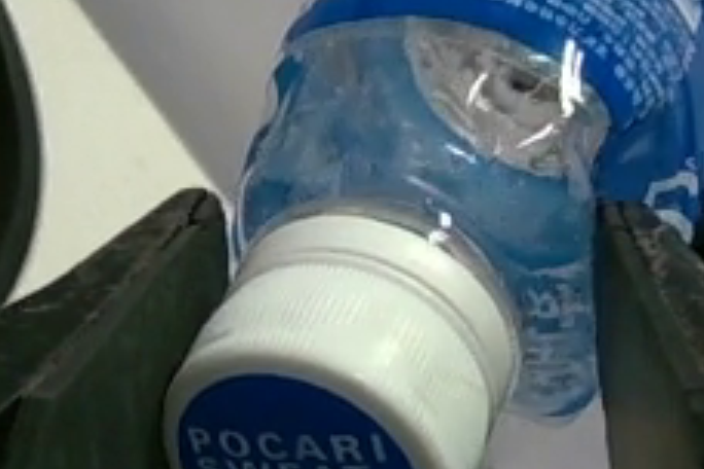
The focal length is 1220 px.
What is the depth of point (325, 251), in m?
0.125
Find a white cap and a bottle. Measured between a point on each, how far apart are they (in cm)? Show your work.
White cap: pixel (335, 402), depth ≈ 11.2 cm
Bottle: pixel (514, 63), depth ≈ 14.7 cm
Offset across the image ≈ 3.7 cm
Depth offset = 14.7 − 11.2 = 3.5 cm
Distance = √(offset across the image² + depth offset²) = √(3.7² + 3.5²) = 5.1 cm
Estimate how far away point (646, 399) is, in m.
0.104
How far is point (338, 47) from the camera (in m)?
0.152
